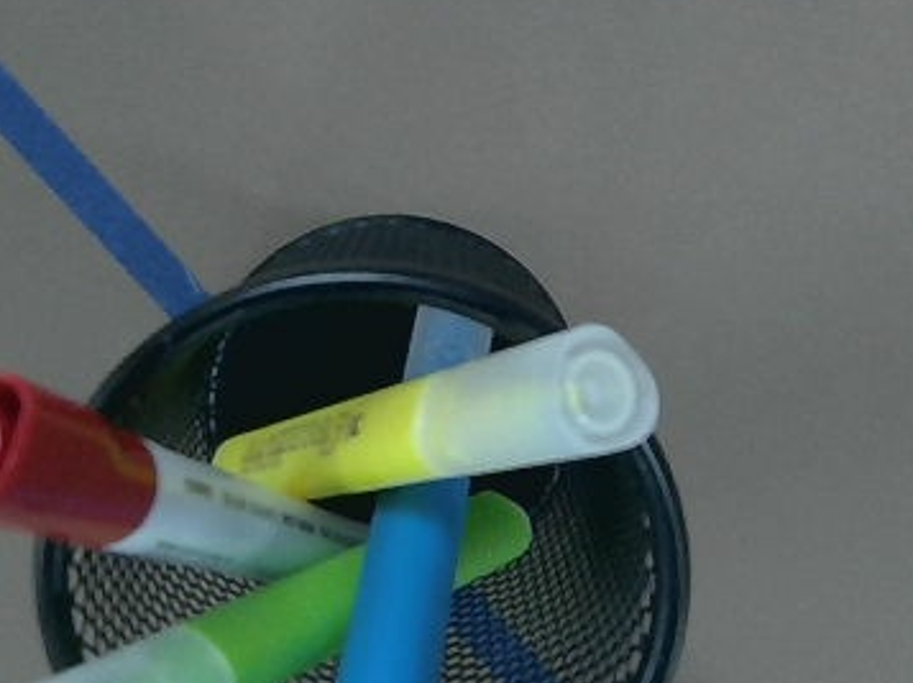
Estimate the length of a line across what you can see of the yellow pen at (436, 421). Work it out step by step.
Real span ~ 1.5 cm
Edges: (424, 377), (452, 478)
Span in pixels = sqrt((452 - 424)**2 + (478 - 377)**2) = 105 px
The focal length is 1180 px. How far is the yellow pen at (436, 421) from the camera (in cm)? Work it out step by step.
Distance from the camera = focal length * real span / span in pixels = 1180 * 1.5 / 105 = 16.9 cm
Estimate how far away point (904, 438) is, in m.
0.258
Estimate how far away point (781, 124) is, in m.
0.244
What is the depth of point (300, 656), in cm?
17.8
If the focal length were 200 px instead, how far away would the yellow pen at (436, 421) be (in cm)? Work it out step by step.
Distance from the camera = focal length * real span / span in pixels = 200 * 1.5 / 105 = 2.9 cm
